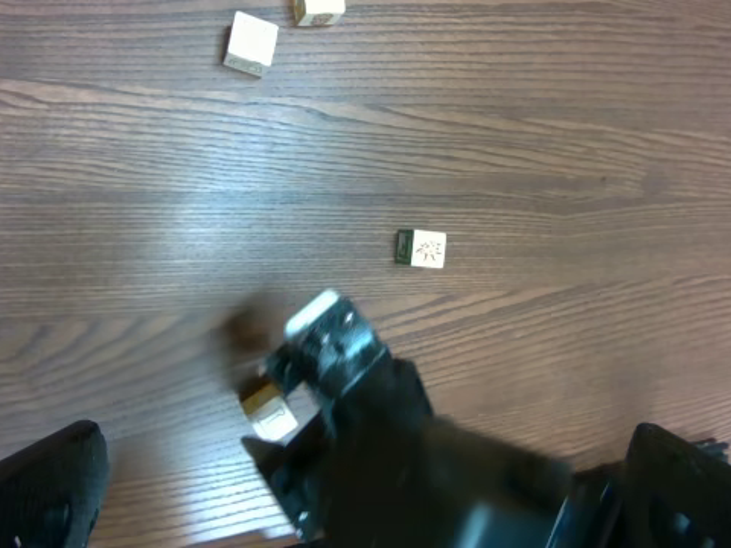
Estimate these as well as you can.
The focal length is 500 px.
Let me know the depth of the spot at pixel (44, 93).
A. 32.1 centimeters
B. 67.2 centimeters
A.
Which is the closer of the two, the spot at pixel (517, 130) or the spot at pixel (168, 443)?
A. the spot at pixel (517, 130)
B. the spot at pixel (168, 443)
B.
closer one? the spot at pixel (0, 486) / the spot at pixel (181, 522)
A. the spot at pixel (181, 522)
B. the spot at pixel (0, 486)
B.
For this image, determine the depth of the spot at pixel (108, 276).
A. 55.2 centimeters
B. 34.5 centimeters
B.
